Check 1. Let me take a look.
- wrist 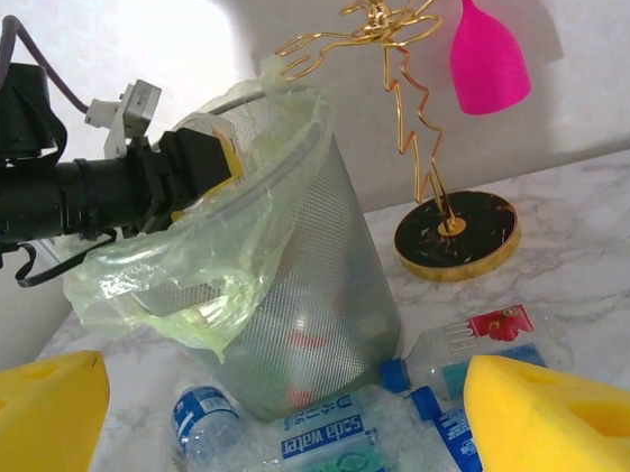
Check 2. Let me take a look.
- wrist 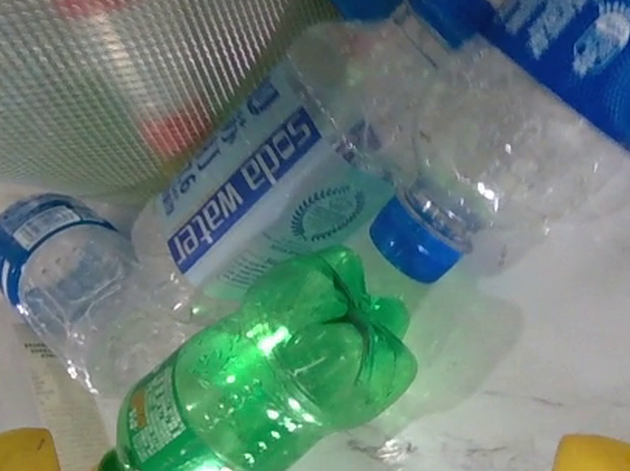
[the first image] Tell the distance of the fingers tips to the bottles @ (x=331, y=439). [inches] 12.8
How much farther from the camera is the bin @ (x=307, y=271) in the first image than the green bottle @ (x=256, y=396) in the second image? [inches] 6.0
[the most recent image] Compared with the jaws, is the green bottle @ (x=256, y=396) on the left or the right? left
